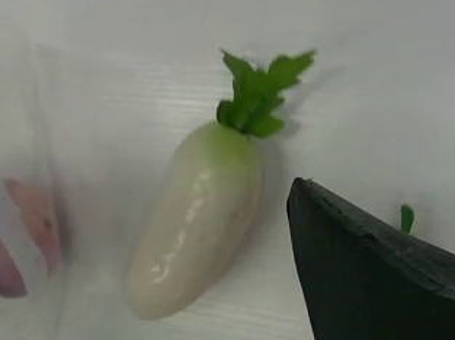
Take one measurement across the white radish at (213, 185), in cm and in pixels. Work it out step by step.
Physical size ≈ 15.9 cm
Opposite edges: (159, 318), (261, 68)
Size in pixels = sqrt((261 - 159)^2 + (318 - 68)^2) = 270 px
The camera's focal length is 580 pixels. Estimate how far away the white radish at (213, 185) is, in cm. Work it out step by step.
Depth = focal length * physical size / size in pixels = 580 * 15.9 / 270 = 34.2 cm
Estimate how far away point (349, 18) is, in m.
0.33
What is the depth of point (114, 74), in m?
0.40
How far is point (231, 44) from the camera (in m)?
0.36
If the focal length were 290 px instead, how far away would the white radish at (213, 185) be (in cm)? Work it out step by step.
Depth = focal length * physical size / size in pixels = 290 * 15.9 / 270 = 17.1 cm
